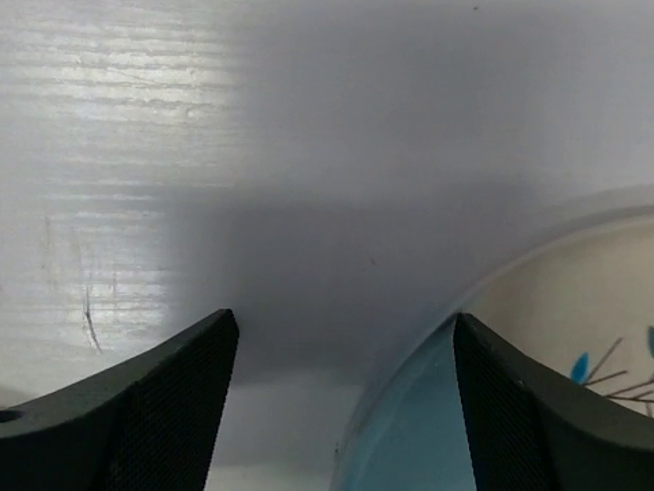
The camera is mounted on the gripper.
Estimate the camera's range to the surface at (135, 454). It's about 8.6 centimeters away.
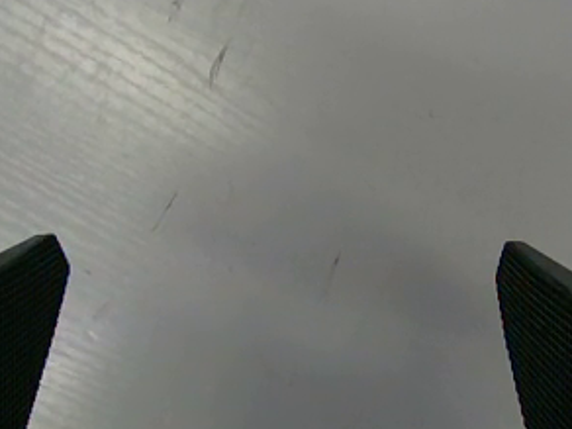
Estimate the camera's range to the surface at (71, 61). It's about 27.6 centimeters away.
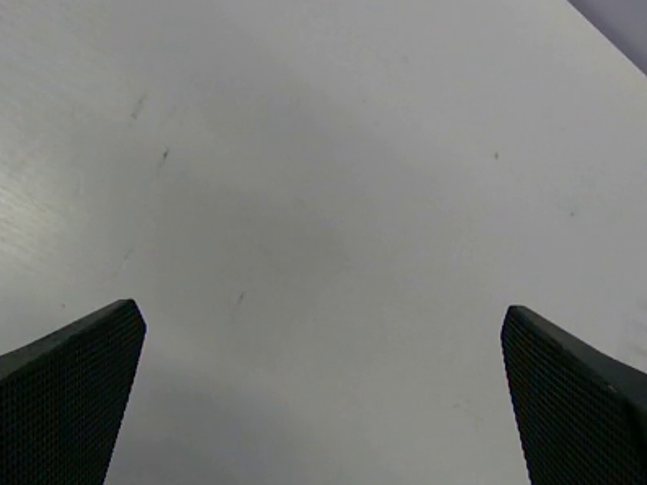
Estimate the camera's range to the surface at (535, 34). It's about 45.8 centimeters away.
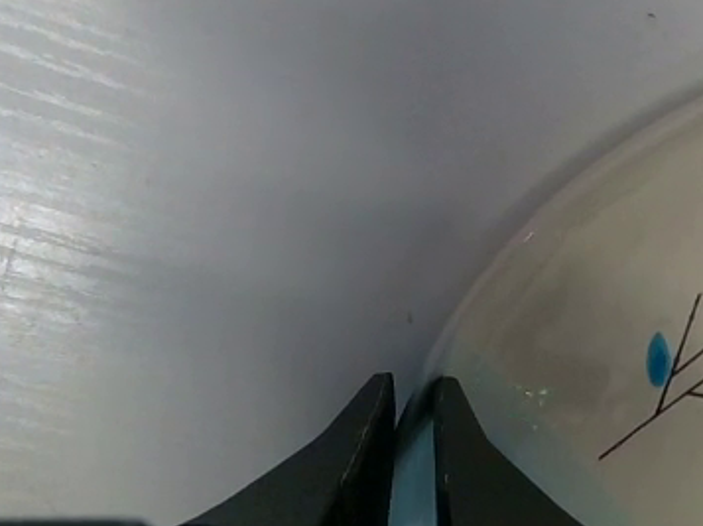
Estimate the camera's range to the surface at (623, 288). It's about 15.3 centimeters away.
